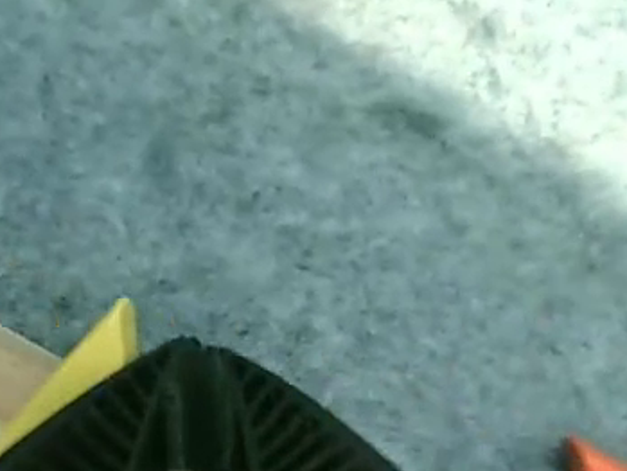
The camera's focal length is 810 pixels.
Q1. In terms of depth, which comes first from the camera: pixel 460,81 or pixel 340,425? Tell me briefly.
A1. It's pixel 340,425.

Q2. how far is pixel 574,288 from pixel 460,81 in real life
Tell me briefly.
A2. Around 3.9 centimeters.

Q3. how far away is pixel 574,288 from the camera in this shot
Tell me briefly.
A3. It's 13.6 centimeters away.

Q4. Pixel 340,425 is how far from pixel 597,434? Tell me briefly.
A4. That's roughly 5.6 centimeters.

